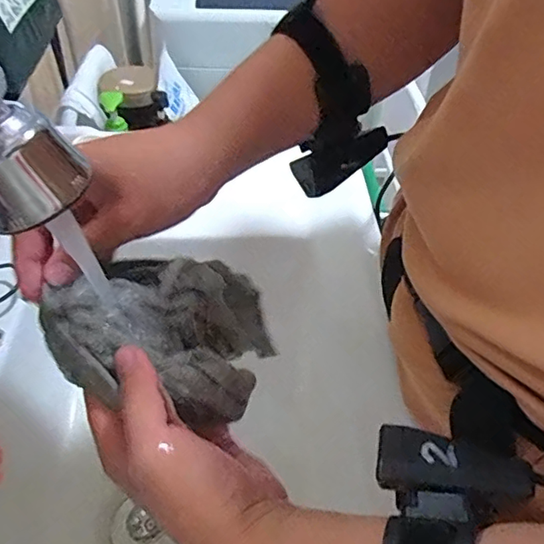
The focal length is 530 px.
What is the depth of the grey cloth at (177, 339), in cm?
30.2
